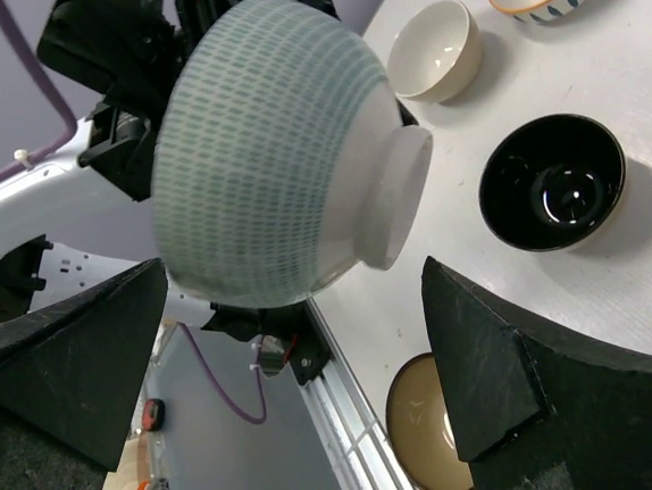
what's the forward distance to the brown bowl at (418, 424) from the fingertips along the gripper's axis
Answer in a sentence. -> Moving straight along its axis, the tool tip reaches the level of the brown bowl at (418, 424) after 1.4 inches.
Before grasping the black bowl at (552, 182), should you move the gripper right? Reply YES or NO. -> YES
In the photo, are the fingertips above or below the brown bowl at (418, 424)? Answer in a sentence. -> In the photo, the fingertips are above the brown bowl at (418, 424).
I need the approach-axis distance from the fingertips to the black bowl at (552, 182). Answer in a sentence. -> Moving straight along its axis, the tool tip reaches the level of the black bowl at (552, 182) after 7.5 inches.
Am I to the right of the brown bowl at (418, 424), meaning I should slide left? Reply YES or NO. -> NO
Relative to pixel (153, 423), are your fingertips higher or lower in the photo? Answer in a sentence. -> The fingertips are higher in the photo.
